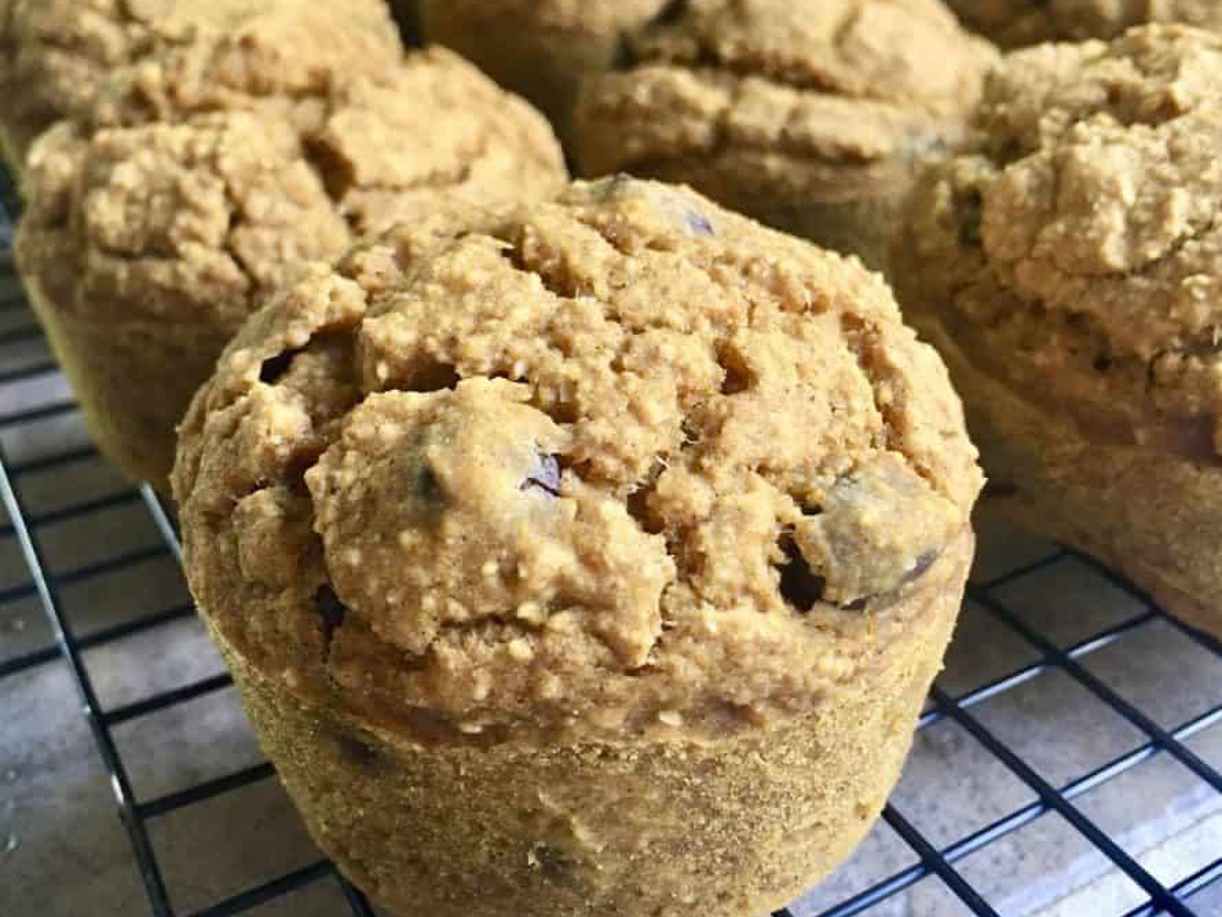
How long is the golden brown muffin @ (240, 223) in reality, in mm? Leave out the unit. 65
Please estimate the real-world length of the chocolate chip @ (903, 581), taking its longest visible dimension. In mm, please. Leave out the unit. 10
